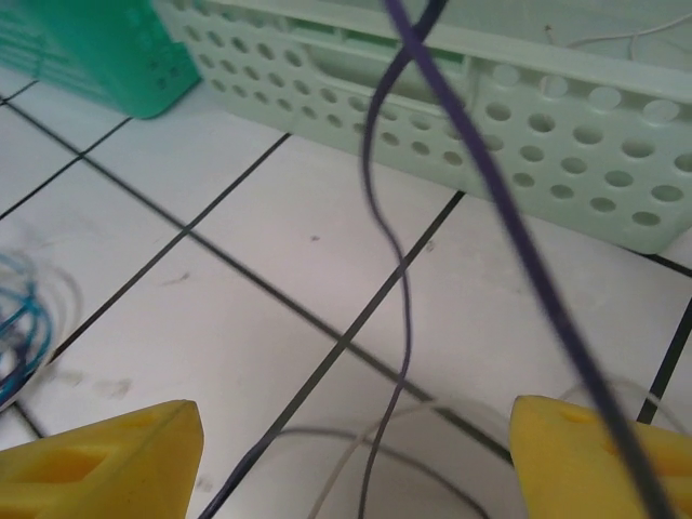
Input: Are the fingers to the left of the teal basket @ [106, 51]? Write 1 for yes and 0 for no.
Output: 0
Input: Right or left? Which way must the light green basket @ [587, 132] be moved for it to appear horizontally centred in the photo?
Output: left
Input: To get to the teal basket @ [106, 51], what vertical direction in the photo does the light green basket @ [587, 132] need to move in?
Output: up
